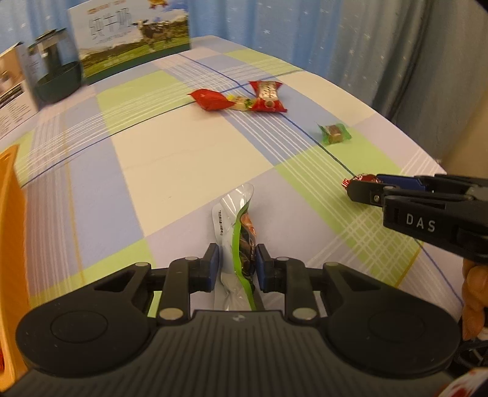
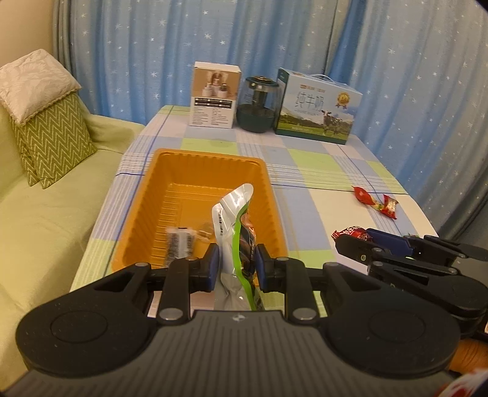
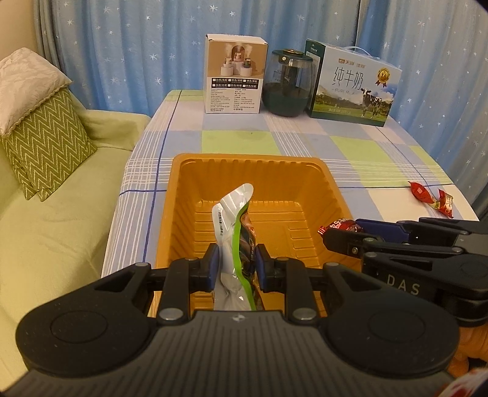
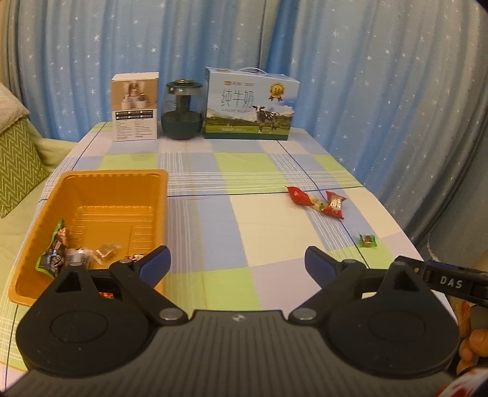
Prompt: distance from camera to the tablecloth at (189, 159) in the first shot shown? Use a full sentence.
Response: The estimated depth of the tablecloth at (189, 159) in the first shot shown from the camera is 24.3 centimeters.

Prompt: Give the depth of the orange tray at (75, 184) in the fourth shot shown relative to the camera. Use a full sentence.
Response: The estimated depth of the orange tray at (75, 184) in the fourth shot shown from the camera is 34.8 centimeters.

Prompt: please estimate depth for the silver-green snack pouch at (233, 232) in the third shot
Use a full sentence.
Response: The silver-green snack pouch at (233, 232) in the third shot sits 14.6 centimeters from the camera.

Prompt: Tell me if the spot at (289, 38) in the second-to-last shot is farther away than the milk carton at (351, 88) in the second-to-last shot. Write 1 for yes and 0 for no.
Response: 1

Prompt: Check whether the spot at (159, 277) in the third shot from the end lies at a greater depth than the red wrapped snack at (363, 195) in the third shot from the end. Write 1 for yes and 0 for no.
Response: 0

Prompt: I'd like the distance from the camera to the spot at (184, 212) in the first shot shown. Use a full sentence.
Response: The estimated depth of the spot at (184, 212) in the first shot shown from the camera is 20.2 centimeters.

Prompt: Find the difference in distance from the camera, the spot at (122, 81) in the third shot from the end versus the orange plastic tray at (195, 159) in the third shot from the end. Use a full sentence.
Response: The camera's distance to the spot at (122, 81) in the third shot from the end is greater than its distance to the orange plastic tray at (195, 159) in the third shot from the end by 58.0 centimeters.

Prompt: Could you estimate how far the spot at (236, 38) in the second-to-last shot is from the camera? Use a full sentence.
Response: From where the picture was taken, the spot at (236, 38) in the second-to-last shot is about 43.3 centimeters away.

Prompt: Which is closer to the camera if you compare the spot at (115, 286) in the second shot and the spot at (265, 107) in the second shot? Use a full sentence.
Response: Comparing the spot at (115, 286) in the second shot and the spot at (265, 107) in the second shot, the smaller distance from the camera belongs to the spot at (115, 286) in the second shot.

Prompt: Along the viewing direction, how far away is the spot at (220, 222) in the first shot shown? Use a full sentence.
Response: The estimated depth of the spot at (220, 222) in the first shot shown from the camera is 16.0 centimeters.

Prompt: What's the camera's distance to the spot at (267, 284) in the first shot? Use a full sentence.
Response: The camera sees the spot at (267, 284) in the first shot at a depth of 9.9 centimeters.

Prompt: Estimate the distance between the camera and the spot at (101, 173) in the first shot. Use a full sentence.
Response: The spot at (101, 173) in the first shot has a depth from the camera of 23.0 centimeters.

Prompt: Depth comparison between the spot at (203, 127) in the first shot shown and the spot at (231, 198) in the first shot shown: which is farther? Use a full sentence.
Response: As for the spot at (203, 127) in the first shot shown and the spot at (231, 198) in the first shot shown, the farther away is the spot at (203, 127) in the first shot shown.

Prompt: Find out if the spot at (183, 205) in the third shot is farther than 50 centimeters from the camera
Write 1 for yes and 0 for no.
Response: 0

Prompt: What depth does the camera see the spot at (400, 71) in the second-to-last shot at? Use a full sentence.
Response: From where the picture was taken, the spot at (400, 71) in the second-to-last shot is about 46.5 centimeters away.

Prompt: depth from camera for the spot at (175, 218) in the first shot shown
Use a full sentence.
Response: The photo places the spot at (175, 218) in the first shot shown at a depth of 19.8 centimeters.

